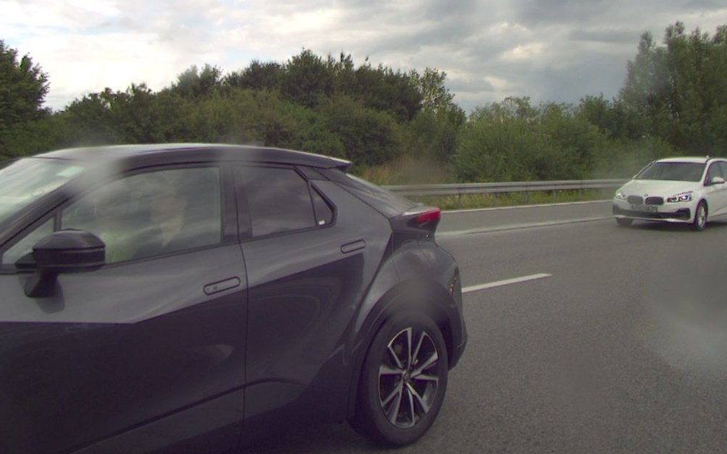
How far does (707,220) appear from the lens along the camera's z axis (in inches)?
671

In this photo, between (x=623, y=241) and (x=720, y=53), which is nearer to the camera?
(x=623, y=241)

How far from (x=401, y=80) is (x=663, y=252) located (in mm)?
61230

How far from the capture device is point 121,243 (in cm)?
431

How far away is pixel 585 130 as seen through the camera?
1474 inches

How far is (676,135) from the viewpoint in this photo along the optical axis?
47.4 metres

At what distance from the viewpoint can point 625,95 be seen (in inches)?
1691

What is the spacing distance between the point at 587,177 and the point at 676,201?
19137mm

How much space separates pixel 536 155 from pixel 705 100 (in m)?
17.8

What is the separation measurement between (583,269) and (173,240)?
23.8 feet

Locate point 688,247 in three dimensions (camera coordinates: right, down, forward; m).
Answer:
(5.17, 0.27, 12.58)

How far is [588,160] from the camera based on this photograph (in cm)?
3490

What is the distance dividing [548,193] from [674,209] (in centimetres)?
1215

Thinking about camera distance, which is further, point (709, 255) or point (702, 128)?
point (702, 128)

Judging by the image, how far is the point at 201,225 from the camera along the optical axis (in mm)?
4203

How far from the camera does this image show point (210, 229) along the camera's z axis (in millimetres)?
4129

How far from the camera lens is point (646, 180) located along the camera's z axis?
17.7 m

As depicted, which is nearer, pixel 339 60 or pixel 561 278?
pixel 561 278

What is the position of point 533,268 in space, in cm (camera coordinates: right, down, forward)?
(225, 51, 1025)

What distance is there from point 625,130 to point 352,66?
3479 cm

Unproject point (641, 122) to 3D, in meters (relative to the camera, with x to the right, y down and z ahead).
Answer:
(15.43, -5.73, 42.82)

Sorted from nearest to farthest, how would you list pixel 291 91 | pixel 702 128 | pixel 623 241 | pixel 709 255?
1. pixel 709 255
2. pixel 623 241
3. pixel 702 128
4. pixel 291 91

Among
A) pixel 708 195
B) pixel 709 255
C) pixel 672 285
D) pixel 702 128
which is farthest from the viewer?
pixel 702 128
